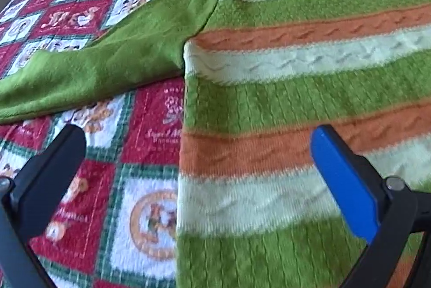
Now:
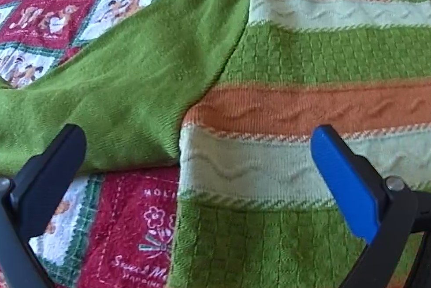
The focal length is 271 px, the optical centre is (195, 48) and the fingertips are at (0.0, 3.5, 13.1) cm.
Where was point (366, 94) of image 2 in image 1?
[295, 27]
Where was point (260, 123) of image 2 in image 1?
[229, 45]
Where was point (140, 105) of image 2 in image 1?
[158, 43]
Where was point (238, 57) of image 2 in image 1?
[214, 16]
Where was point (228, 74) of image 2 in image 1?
[209, 25]
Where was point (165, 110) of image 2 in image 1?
[173, 42]
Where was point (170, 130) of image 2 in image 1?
[177, 52]
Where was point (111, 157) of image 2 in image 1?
[142, 72]
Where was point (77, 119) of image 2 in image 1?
[118, 56]
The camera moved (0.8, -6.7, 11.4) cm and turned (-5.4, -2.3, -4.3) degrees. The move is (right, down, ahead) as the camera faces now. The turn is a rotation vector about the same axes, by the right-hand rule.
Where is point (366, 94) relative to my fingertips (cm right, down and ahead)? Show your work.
Same point in image 1: (295, 27)
Lens distortion: too large to triangulate
Depth by eye ≈ 14.4 cm
Right of the camera ≈ 10.8 cm
Down from the camera ≈ 2.9 cm
Offset = (right, down, depth) - fingertips = (10.8, 2.9, 14.4) - (0.0, 3.5, 13.1) = (10.8, -0.6, 1.3) cm
If I closed now, would that point be between the fingertips? no
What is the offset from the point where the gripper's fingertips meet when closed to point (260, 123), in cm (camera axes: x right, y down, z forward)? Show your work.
Same point in image 1: (229, 45)
Lens distortion: small
Without the rotation = (229, 45) rotated by (5.4, 2.3, 4.3) degrees = (241, 22)
Shift in y = 22 - 123 = -101 px
Pixels from centre = 22 - 48 = -26 px
Depth = (focal length × move down - pixels from centre × move ahead) / shift = (271 × (-6.7) - (-26) × 11.4) / (-101) = (-1815.7 - (-296.4)) / (-101) = -1519.3 / (-101) = 15.0 cm
Right of the camera ≈ 3.8 cm
Down from the camera ≈ 4.3 cm
Offset = (right, down, depth) - fingertips = (3.8, 4.3, 15.0) - (0.0, 3.5, 13.1) = (3.8, 0.8, 1.9) cm
If I closed now, would that point be between the fingertips? no
